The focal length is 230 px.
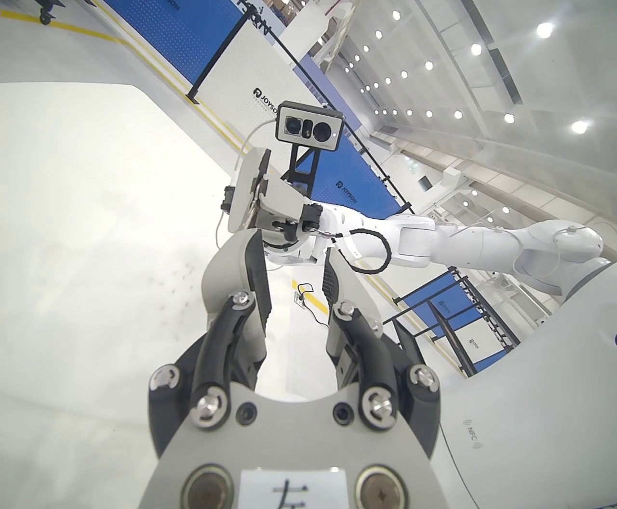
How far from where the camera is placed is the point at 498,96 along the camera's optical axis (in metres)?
6.643

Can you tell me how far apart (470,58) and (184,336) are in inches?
401.91

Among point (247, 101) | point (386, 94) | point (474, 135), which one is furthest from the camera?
point (386, 94)

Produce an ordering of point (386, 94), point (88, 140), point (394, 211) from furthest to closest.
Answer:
point (386, 94) > point (394, 211) > point (88, 140)

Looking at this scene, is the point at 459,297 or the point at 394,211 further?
the point at 459,297

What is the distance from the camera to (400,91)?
31.628ft

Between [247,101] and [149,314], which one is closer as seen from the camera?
[149,314]

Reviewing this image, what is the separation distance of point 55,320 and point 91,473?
13.1 cm

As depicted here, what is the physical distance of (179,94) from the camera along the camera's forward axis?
234.2cm

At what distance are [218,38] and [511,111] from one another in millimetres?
8880

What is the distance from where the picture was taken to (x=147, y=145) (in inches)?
17.32

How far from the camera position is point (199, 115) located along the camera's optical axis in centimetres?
243.4

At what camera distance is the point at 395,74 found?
9359mm

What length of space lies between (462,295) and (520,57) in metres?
6.492

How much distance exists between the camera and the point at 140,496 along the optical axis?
0.172 meters

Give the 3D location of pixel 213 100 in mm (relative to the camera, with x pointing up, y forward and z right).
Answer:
(1721, 2496, -963)

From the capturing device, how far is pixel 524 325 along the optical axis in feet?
16.605

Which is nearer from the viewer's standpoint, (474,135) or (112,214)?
(112,214)

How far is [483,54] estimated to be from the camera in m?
6.032

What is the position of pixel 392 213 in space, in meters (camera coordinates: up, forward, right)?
(0.596, 3.298, 1.335)

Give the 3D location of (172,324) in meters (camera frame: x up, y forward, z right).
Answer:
(-0.086, 0.283, -0.159)

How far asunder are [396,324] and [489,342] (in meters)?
3.882

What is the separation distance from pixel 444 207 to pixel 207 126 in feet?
31.279
